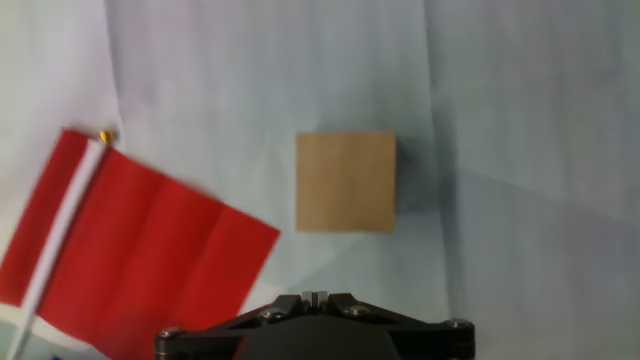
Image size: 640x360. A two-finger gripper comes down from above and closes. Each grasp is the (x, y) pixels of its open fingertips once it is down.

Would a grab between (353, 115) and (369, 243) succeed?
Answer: Yes

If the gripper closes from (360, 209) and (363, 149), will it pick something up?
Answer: No

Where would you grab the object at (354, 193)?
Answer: [[283, 179], [408, 180]]

